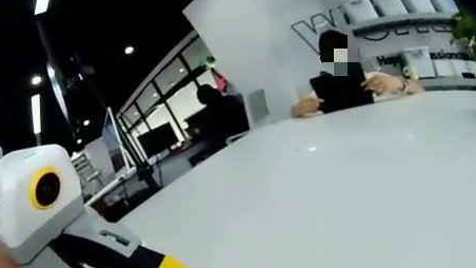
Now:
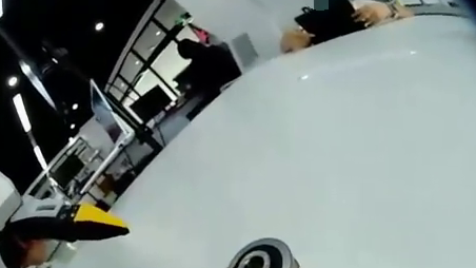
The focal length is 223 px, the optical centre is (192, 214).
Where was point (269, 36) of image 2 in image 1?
[283, 96]
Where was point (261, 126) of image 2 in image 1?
[251, 192]
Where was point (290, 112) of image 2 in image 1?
[279, 184]
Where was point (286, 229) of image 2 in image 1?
out of view
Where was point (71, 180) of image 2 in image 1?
hidden
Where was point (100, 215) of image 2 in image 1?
moved
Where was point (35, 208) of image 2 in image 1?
moved
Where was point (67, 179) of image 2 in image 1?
hidden
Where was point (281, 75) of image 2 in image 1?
[283, 142]
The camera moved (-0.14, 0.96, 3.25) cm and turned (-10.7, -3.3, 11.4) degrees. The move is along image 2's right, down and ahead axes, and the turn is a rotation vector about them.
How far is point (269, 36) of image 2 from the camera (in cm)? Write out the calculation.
In image 1: (283, 96)
Lens distortion: too large to triangulate
Depth by eye ≈ 125.1 cm
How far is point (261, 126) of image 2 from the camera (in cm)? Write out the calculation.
In image 1: (251, 192)
Lens distortion: too large to triangulate
Depth by eye ≈ 29.1 cm
